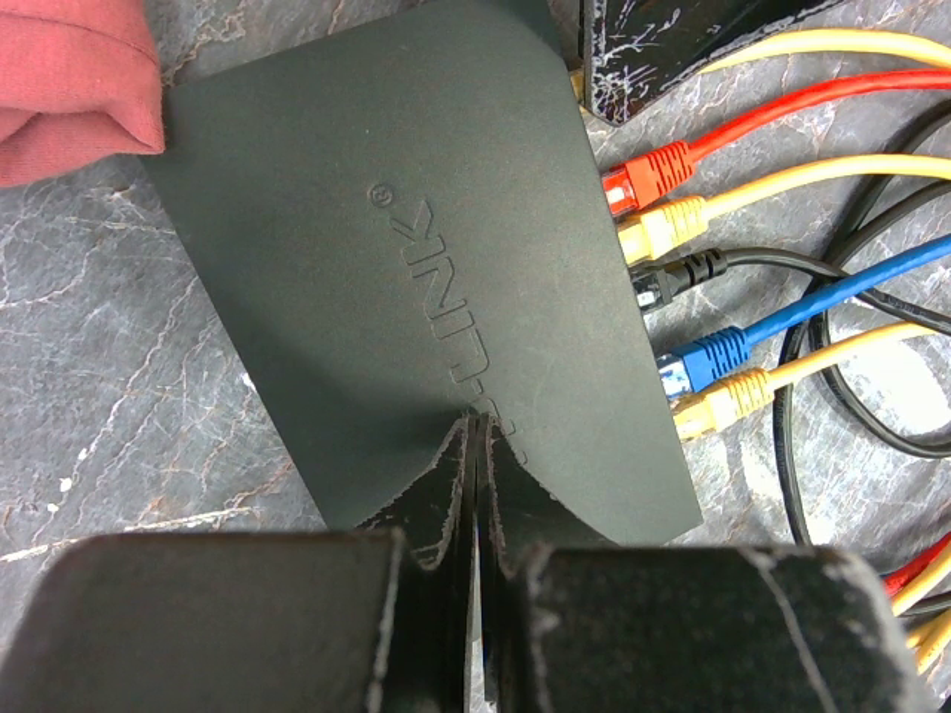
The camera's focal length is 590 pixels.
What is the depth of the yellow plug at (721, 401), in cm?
19.2
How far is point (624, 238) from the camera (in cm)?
16.3
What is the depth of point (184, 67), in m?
0.14
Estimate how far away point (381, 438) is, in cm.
14.8
